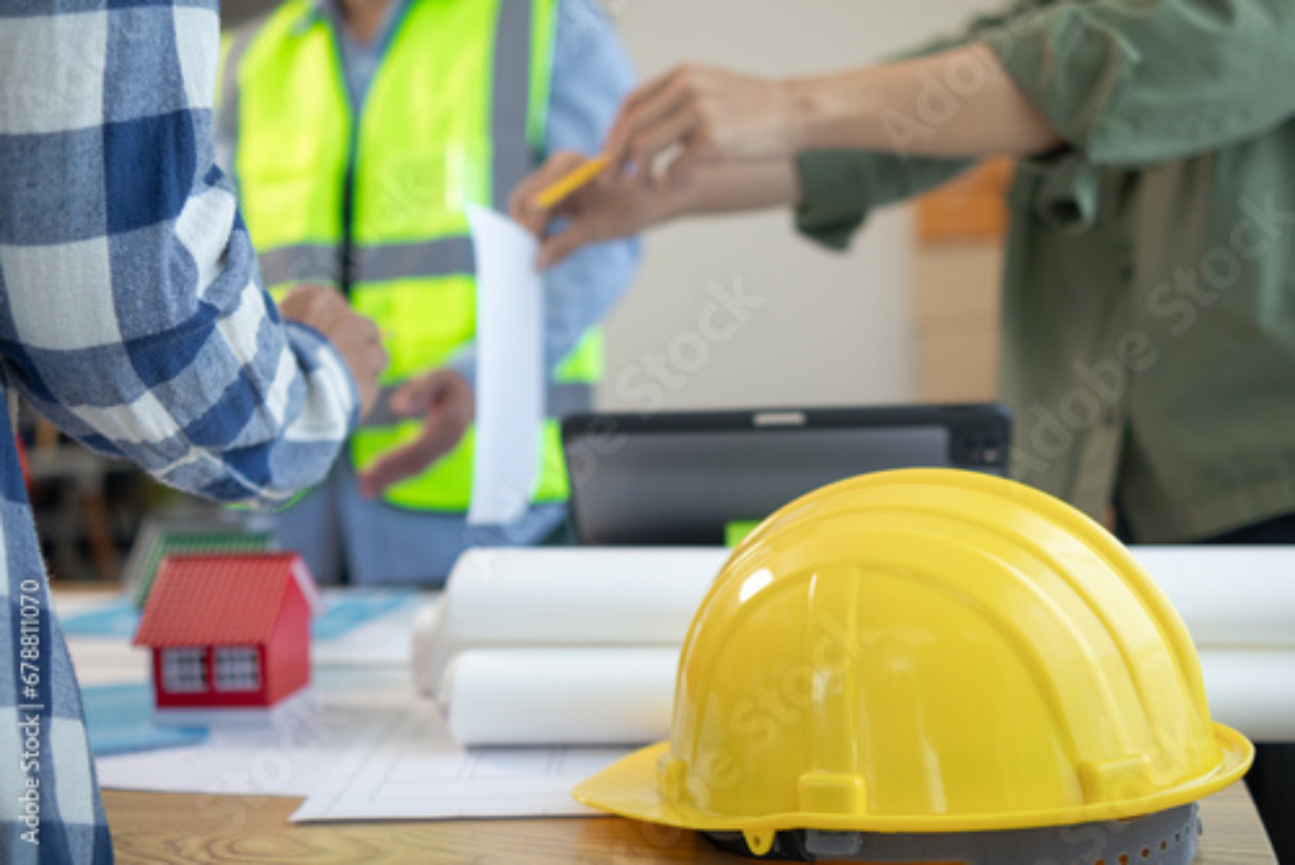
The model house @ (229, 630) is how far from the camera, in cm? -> Approximately 94.3 cm
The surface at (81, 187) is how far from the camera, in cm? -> Approximately 67.9 cm
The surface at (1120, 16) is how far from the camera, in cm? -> Approximately 103.3 cm
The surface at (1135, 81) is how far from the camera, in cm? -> Approximately 102.5 cm
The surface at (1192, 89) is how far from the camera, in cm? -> Approximately 102.3 cm
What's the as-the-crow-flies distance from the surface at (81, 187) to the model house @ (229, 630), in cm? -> Approximately 33.2 cm
